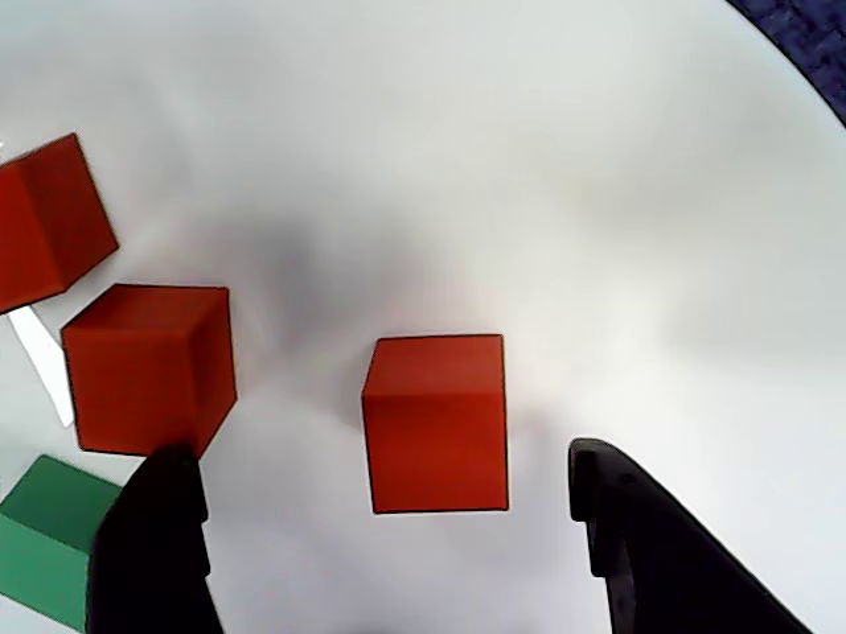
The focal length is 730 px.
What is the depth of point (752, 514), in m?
0.125
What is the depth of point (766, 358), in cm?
11.5
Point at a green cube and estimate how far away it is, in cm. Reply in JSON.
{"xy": [50, 514], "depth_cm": 10.7}
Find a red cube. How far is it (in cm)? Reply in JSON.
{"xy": [432, 396], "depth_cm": 10.0}
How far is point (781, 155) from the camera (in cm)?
10.2
